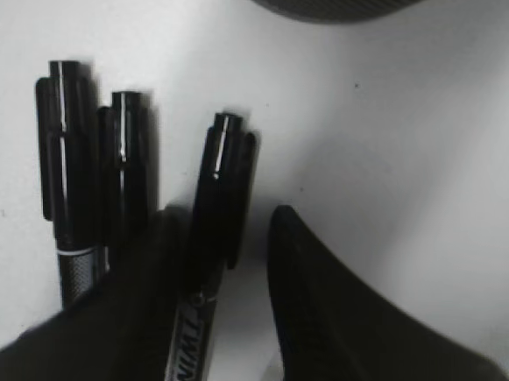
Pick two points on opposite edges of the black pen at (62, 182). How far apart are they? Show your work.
True size ~ 1.3 cm
Edges: (41, 184), (95, 181)
Apparent size = sqrt((95 - 41)**2 + (184 - 181)**2) = 54 px
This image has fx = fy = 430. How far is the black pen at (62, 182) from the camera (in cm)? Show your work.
Distance from the camera = focal length * true size / apparent size = 430 * 1.3 / 54 = 10.4 cm
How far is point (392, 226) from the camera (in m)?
0.109
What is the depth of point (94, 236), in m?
0.106
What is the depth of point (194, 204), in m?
0.109
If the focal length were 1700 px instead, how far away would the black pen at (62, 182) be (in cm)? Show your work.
Distance from the camera = focal length * true size / apparent size = 1700 * 1.3 / 54 = 40.9 cm
